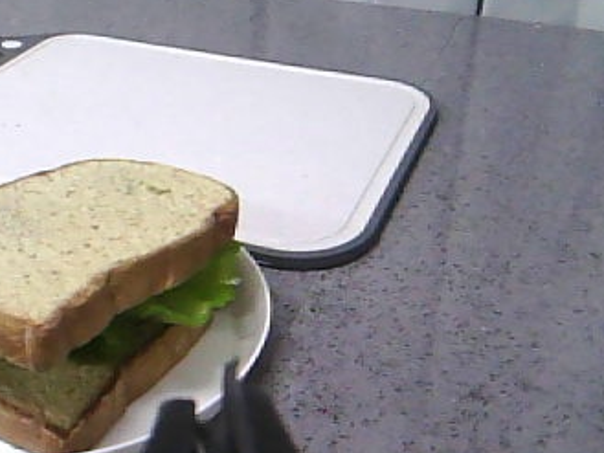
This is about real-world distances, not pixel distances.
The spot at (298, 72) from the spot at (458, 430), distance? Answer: 35.2 centimeters
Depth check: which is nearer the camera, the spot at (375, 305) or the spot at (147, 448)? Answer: the spot at (147, 448)
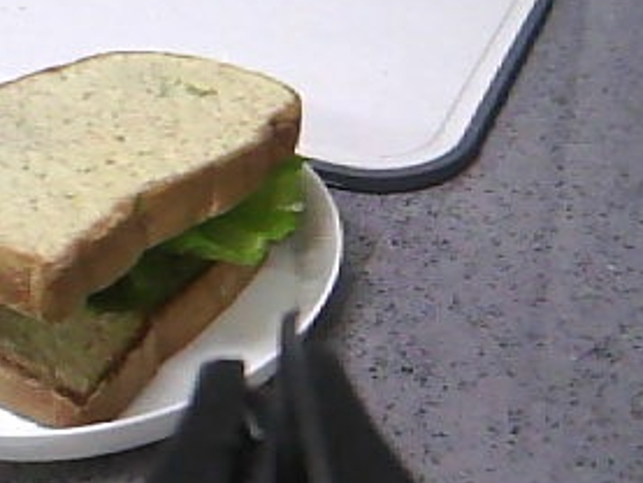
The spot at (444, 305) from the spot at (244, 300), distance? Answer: 6.8 centimeters
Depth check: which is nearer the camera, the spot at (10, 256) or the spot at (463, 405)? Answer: the spot at (10, 256)
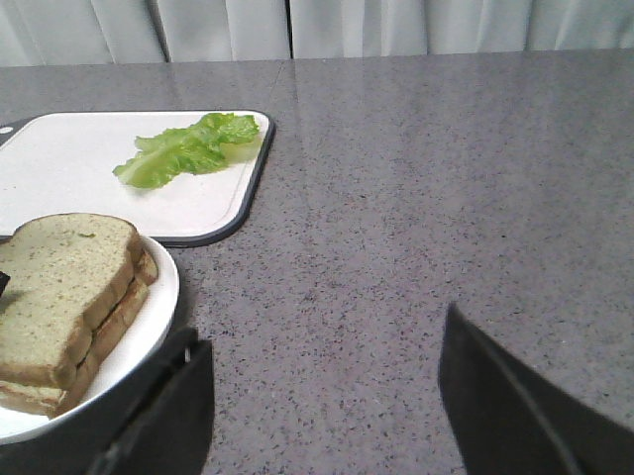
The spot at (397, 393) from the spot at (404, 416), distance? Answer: 1.5 centimeters
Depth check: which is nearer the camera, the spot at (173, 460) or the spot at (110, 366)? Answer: the spot at (173, 460)
